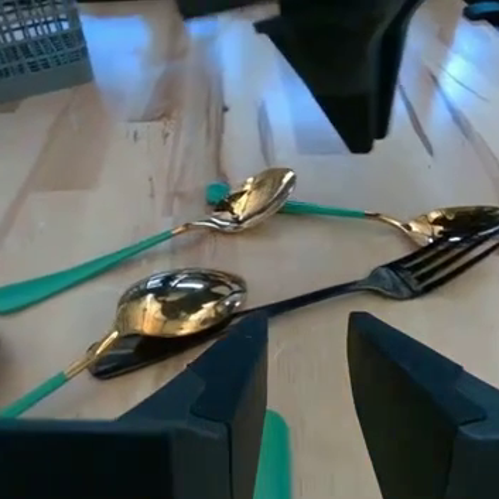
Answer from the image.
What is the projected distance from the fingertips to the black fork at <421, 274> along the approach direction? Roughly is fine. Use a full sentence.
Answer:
The fingertips would draw even with the black fork at <421, 274> after a forward move of 5 inches.
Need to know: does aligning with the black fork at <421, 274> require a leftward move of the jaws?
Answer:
no
